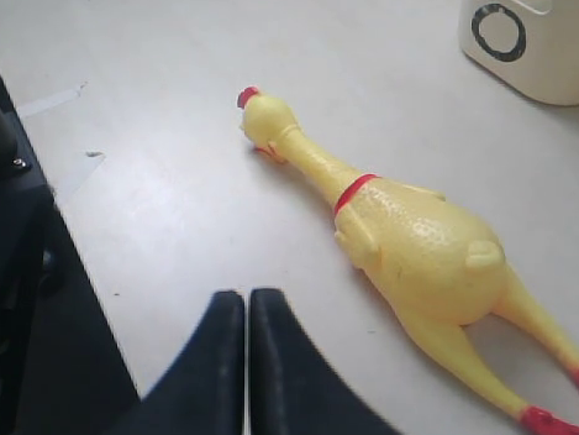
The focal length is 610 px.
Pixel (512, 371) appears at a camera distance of 43.0 centimetres.
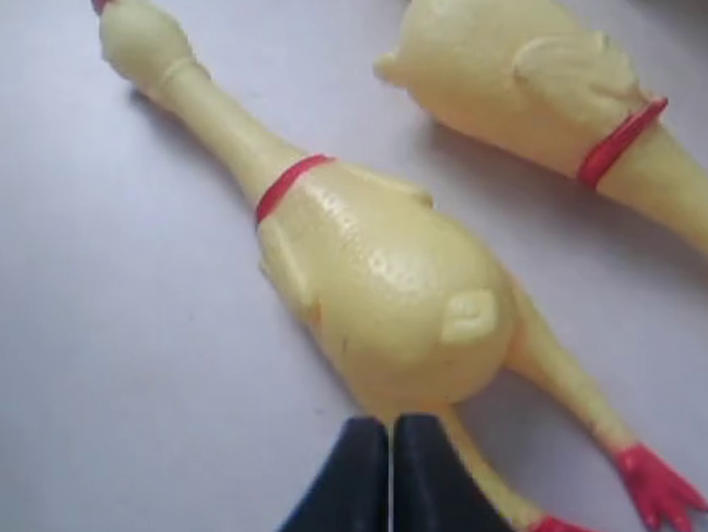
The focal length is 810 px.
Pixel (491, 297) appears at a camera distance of 30.8 centimetres.
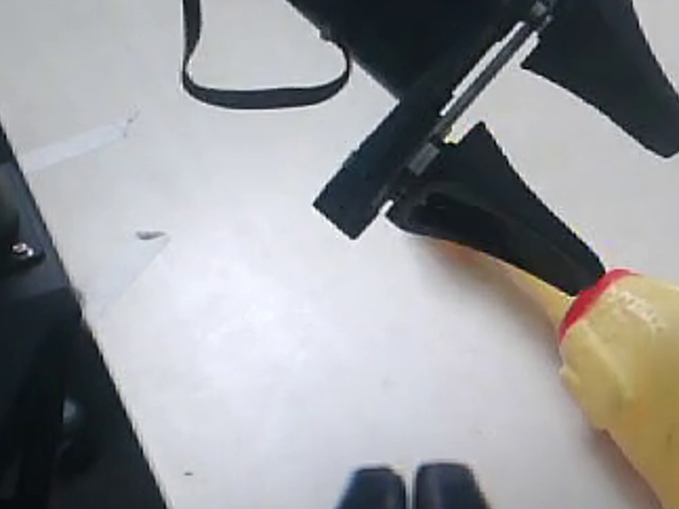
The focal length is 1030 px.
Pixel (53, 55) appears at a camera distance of 71.9 centimetres.
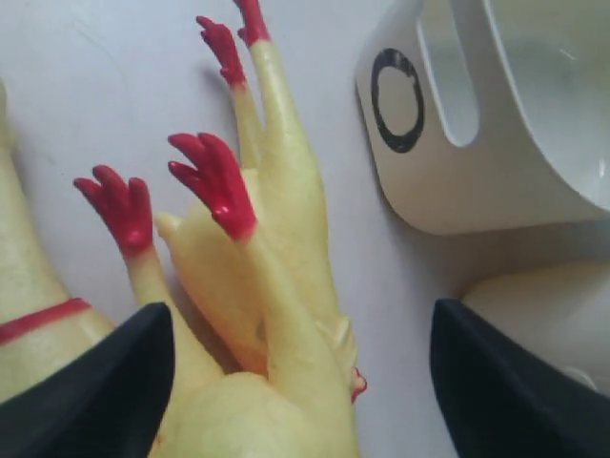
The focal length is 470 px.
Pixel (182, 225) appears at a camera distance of 22.4 centimetres.
